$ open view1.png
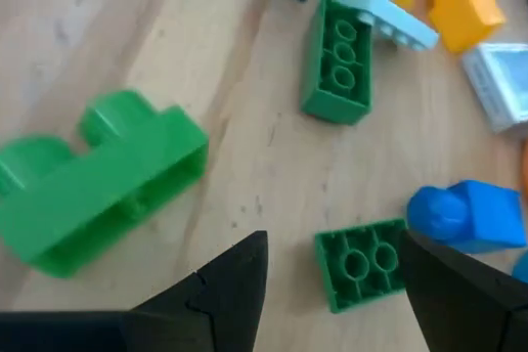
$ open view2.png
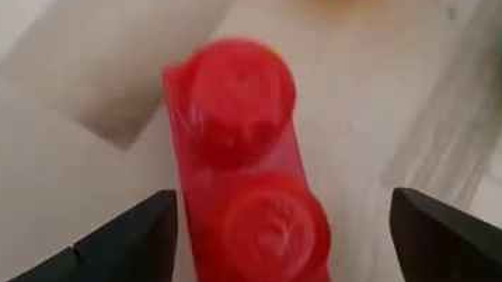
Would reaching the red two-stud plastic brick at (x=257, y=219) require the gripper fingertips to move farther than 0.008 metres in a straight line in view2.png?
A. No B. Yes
B. Yes
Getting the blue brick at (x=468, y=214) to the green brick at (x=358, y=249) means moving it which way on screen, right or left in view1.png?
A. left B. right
A. left
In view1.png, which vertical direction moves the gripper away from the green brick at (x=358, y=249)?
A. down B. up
B. up
